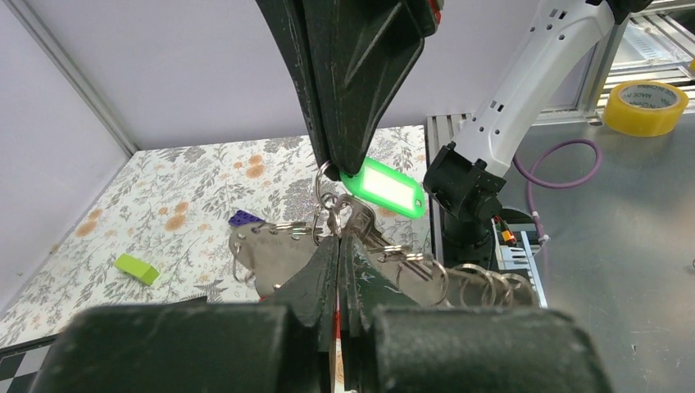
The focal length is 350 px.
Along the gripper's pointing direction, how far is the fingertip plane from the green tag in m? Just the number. 0.027
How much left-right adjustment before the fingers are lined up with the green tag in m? right: 0.018
